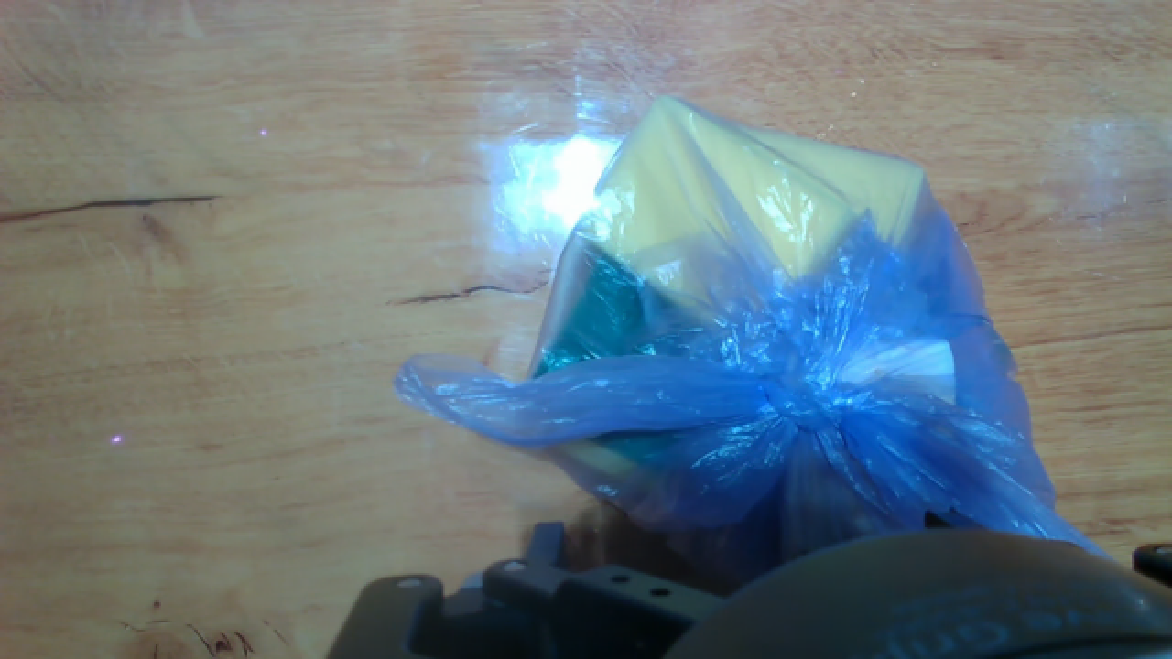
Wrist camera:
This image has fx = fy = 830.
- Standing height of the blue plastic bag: 6.8 inches.
